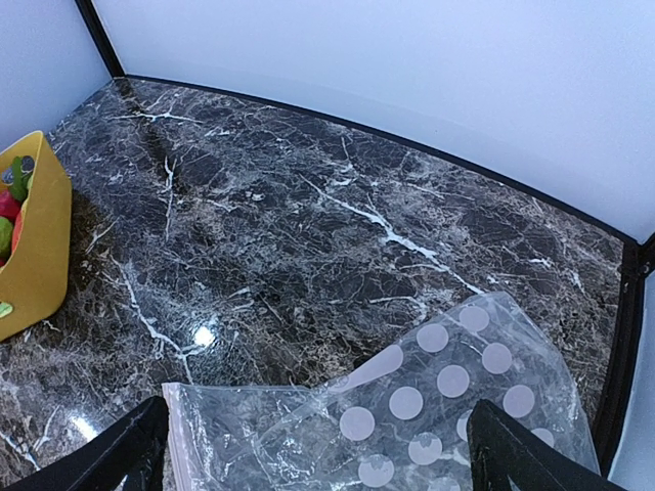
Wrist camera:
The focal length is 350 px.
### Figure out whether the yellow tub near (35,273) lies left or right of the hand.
left

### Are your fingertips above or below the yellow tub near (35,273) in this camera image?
below

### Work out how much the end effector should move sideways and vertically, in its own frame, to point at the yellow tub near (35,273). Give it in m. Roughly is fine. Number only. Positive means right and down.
(-0.33, 0.08)

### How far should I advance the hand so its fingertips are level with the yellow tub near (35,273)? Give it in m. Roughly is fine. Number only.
0.21

